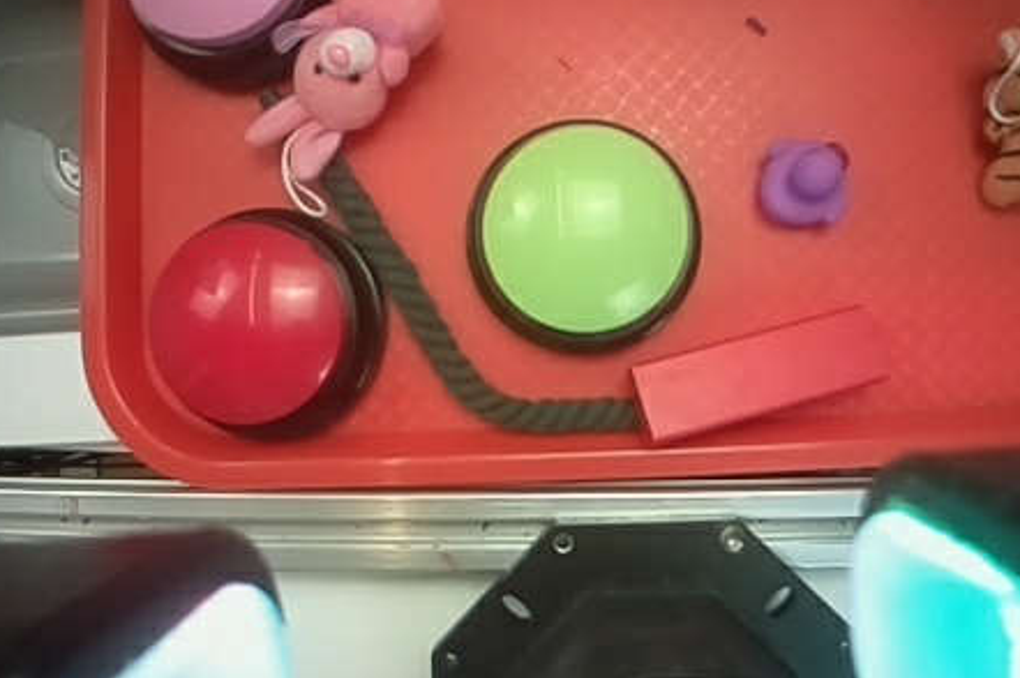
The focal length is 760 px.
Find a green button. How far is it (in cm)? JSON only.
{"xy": [585, 236], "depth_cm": 26.2}
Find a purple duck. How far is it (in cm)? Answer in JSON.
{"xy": [804, 183], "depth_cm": 27.1}
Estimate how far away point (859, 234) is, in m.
0.293
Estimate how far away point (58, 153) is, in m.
0.297
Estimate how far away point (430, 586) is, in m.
0.287
